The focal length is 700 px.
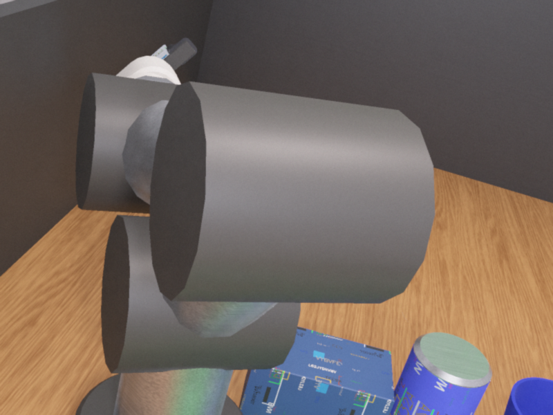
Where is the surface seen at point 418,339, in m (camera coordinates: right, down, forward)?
(0.118, 0.110, 0.578)

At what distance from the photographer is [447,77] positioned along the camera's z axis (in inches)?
49.58

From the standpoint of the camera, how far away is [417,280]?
92.5 cm

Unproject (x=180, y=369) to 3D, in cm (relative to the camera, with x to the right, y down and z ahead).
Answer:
(-6.5, 10.9, 46.8)

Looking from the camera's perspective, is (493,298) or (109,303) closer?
(109,303)

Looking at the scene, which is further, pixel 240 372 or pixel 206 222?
pixel 240 372

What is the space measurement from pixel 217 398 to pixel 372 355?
0.585ft

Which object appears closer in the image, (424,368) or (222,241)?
(222,241)

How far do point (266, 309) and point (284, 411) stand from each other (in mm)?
210

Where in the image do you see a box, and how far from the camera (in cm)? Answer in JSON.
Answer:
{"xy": [322, 380], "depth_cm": 57.6}

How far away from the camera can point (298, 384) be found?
1.895ft

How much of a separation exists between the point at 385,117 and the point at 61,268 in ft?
1.665

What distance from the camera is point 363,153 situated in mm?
322

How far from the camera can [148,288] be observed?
42.5 cm

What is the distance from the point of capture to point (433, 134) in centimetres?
130.6

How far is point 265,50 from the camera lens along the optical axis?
1.297 m

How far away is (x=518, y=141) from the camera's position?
4.212ft

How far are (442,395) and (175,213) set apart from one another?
0.315 m
